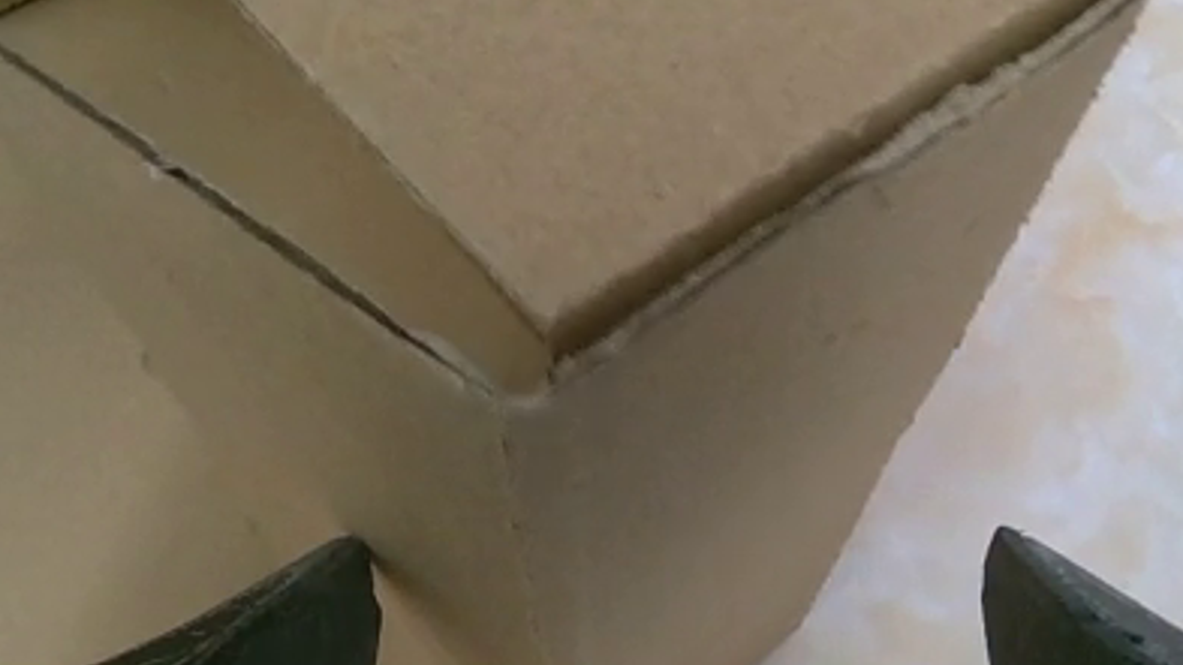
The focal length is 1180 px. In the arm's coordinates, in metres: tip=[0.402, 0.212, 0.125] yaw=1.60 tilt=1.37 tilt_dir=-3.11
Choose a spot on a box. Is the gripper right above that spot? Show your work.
Box: at (582, 103)
Spot straight below the gripper: (683, 566)
Offset right in the image ≈ -0.008 m
Offset up in the image ≈ 0.005 m
Image right, in the arm's axes = (cos(yaw), sin(yaw)) = (cos(1.60), sin(1.60)) = (-0.029, 1.000)
Image up, in the arm's axes = (-sin(yaw), cos(yaw)) = (-1.000, -0.029)
Move = offset right * image right + offset up * image up = -0.008 * (-0.029, 1.000) + 0.005 * (-1.000, -0.029) = (-0.005, -0.008) m
New position = tip + move = (0.402, 0.212) + (-0.005, -0.008) = (0.397, 0.204) m
Distance to move = sqrt((-0.005)^2 + (-0.008)^2) = 0.009 m
Lined up (within 0.02 m)? 0.009 < 0.02, so yes
